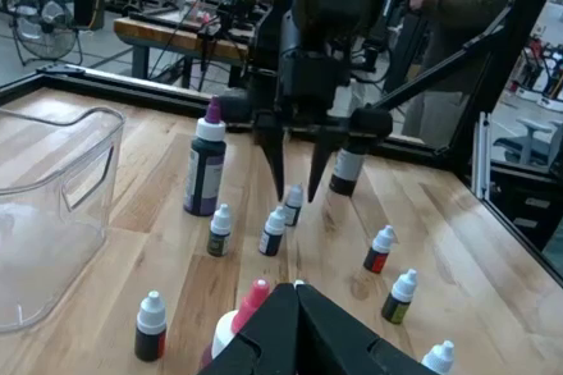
To slide the purple bottle seen at 206,155 horizontally in the image until it touches the small bottle seen at 397,302, which way does the purple bottle seen at 206,155 move, right or left? right
Rebuilding this photo as paper cutout layers, should the purple bottle seen at 206,155 be placed behind the white cap seen at 152,307? yes
With x increasing rightward in the image, would sorting the list [the purple bottle seen at 206,155, the small bottle seen at 397,302] by descending x leave it unchanged? no
Moving your eyes downward from the top of the picture, which do you hit first: the purple bottle seen at 206,155 or the white cap seen at 152,307? the purple bottle
If this photo were printed mirror-reversed across a two-page spread, which page would the white cap seen at 152,307 be on, left or right? right
